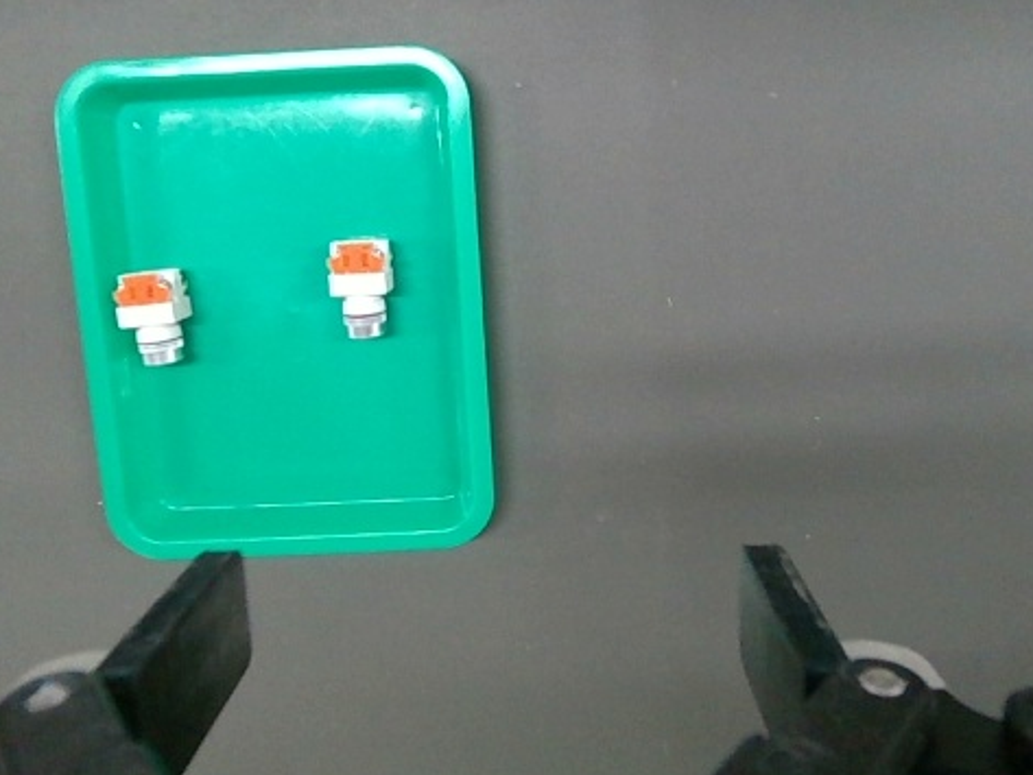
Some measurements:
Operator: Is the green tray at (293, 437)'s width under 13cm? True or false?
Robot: False.
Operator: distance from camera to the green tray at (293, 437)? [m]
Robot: 0.590m.
